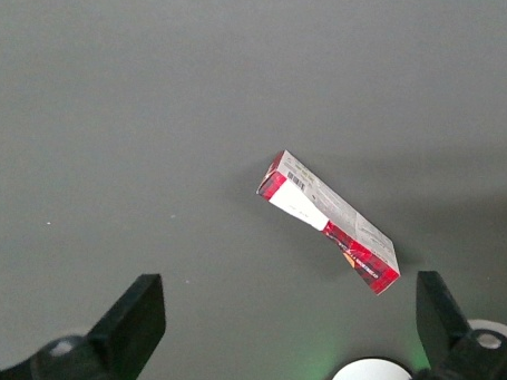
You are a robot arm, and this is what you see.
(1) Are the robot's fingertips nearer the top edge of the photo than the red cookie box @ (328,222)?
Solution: No.
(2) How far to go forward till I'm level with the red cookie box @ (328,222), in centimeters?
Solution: Still 36 centimeters.
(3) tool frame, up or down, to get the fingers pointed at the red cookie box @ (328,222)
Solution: The gripper should go down.
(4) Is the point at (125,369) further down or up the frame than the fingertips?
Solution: In the frame, the point at (125,369) appears further down.
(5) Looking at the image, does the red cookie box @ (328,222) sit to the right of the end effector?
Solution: Yes.
